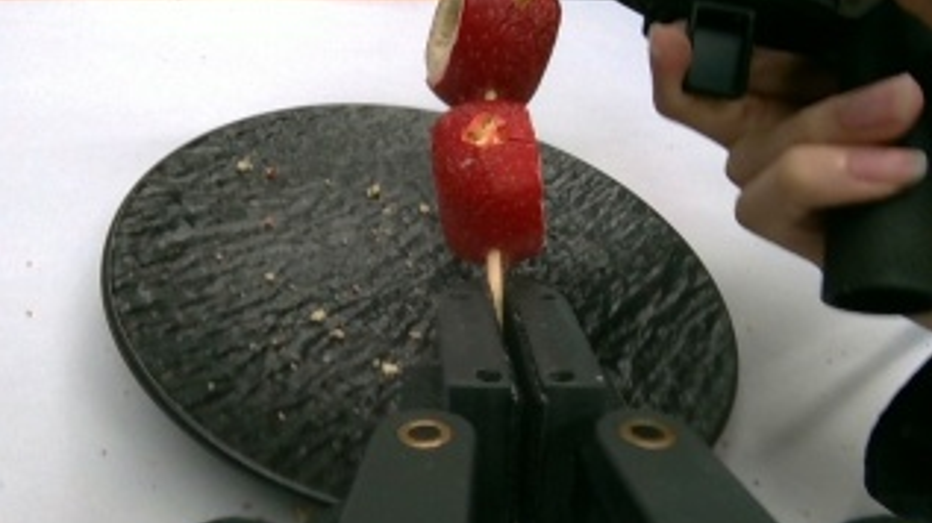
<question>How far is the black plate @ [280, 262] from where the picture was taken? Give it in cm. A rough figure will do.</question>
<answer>Approximately 22 cm.</answer>
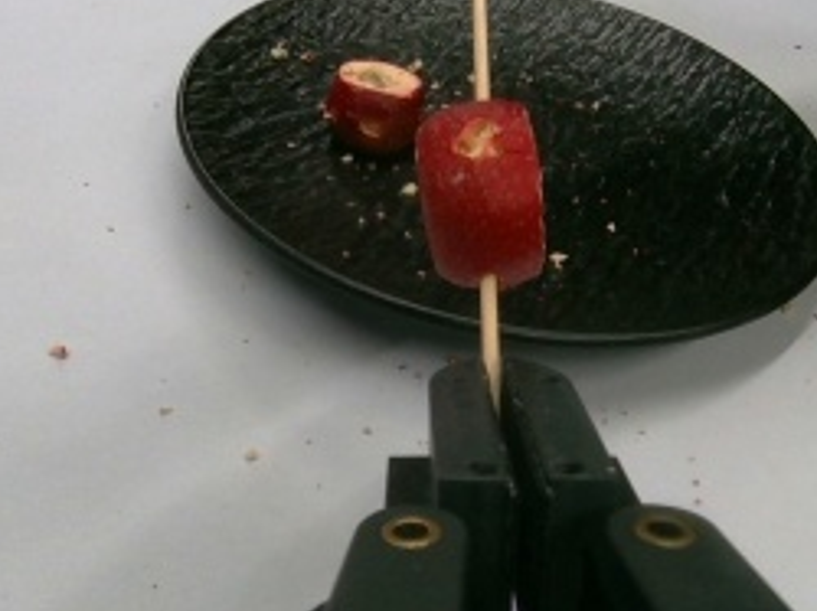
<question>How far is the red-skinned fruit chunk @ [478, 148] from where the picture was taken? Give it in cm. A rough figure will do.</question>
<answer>Approximately 10 cm.</answer>
